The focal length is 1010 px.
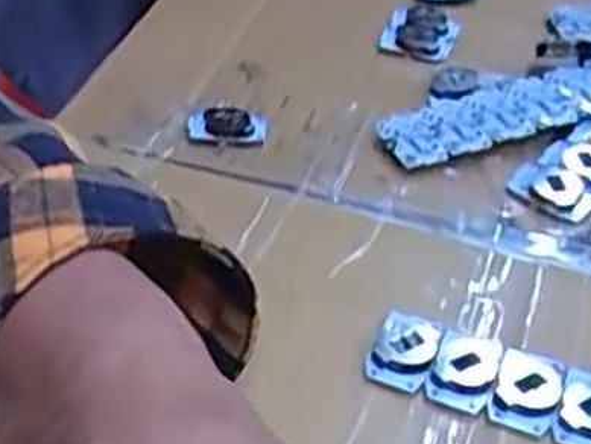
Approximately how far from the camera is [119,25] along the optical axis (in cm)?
74.4

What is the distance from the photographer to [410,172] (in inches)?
14.85

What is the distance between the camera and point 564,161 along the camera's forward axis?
38.1cm

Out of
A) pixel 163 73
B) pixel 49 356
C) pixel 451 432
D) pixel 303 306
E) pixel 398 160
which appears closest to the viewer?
pixel 49 356

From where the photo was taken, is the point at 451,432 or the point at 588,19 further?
the point at 588,19

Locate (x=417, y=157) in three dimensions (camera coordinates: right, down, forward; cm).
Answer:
(4.4, -2.3, 37.9)

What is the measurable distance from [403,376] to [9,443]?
0.450 ft

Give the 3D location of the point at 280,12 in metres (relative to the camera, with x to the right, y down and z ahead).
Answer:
(-0.007, -0.094, 0.462)

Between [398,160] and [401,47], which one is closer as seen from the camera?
[398,160]

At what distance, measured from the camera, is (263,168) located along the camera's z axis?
376mm

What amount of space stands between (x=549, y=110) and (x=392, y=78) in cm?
6.7

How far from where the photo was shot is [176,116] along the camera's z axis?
0.402 meters

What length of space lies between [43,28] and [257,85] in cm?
49.0

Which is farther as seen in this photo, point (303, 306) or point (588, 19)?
point (588, 19)

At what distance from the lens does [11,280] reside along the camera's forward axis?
0.683ft

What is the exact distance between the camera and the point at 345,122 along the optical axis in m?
0.401

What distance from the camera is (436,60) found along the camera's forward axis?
445 mm

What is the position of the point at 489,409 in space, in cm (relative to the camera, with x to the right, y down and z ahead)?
(5.5, 5.3, 29.2)

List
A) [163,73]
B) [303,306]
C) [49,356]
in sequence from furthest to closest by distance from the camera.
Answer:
[163,73] → [303,306] → [49,356]

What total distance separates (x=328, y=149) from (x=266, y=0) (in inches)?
4.30

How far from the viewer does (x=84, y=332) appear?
0.621ft

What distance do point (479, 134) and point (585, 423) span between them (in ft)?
0.443

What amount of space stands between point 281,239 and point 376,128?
0.068 m
